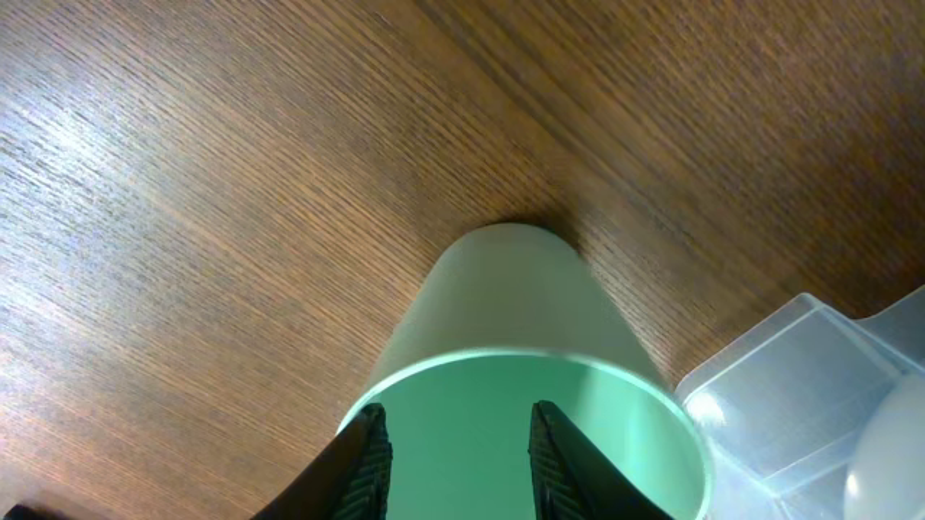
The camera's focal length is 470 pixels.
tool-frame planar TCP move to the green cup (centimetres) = right: 1 / up: 2
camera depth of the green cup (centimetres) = 8
